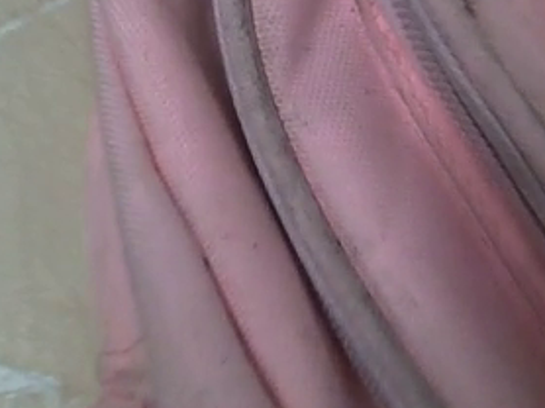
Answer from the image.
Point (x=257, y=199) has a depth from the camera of fourteen centimetres.
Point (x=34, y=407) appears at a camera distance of sixteen centimetres.
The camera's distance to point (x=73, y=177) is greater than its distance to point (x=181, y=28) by two centimetres.
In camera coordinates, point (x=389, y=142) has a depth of thirteen centimetres.
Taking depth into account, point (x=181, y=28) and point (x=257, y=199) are three centimetres apart.
